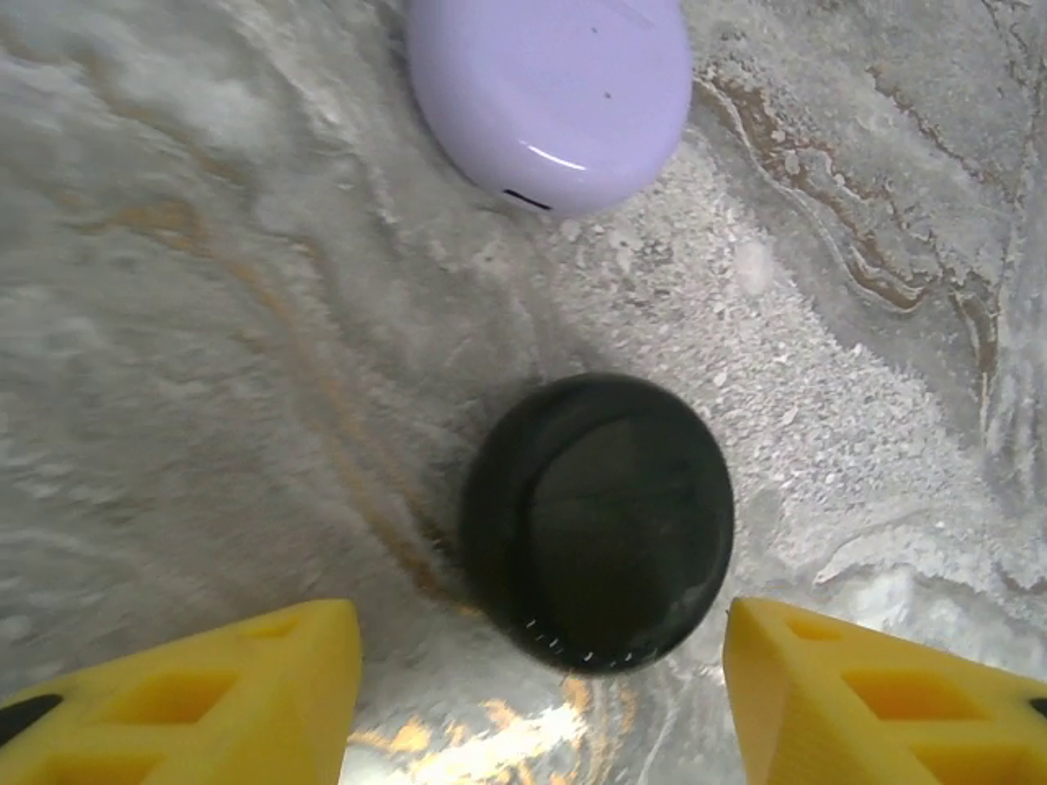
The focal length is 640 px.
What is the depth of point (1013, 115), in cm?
19.7
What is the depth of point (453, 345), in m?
0.107
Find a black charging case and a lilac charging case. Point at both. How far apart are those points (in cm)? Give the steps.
Black charging case: pixel (599, 519), depth ≈ 9.7 cm
Lilac charging case: pixel (548, 89), depth ≈ 9.6 cm
Offset in the image plane ≈ 6.5 cm
Depth offset = 9.7 - 9.6 = 0.1 cm
Total distance = sqrt(offset in the image plane^2 + depth offset^2) = sqrt(6.5^2 + 0.1^2) = 6.5 cm
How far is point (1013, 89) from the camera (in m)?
0.197
